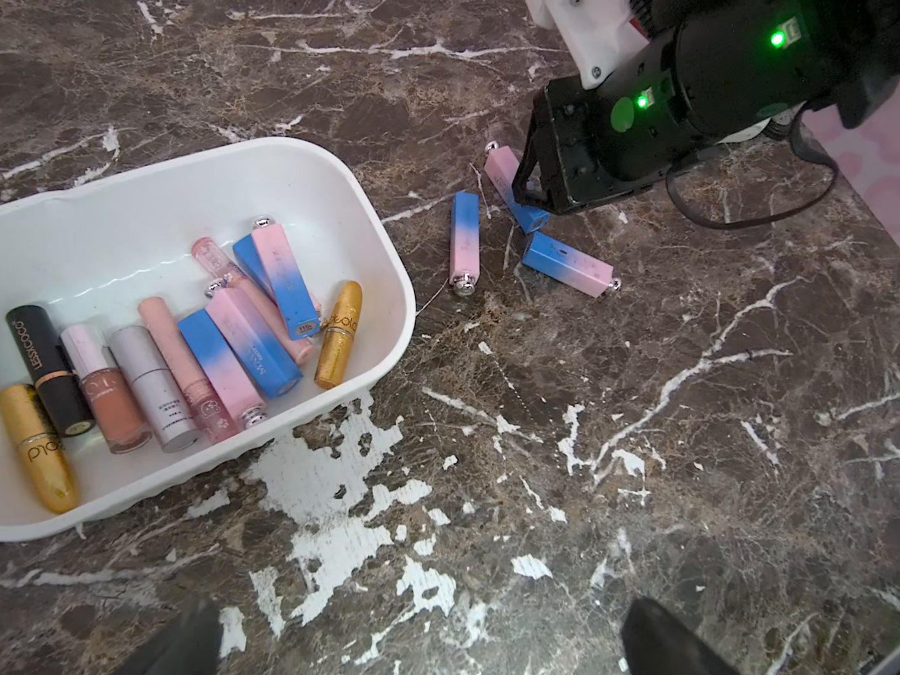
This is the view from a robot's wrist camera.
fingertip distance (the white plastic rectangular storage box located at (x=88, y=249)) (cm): 29.5
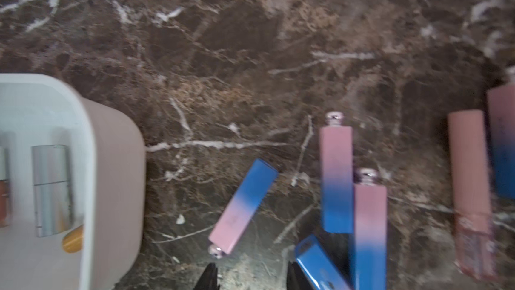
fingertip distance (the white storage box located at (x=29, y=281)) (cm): 26.0
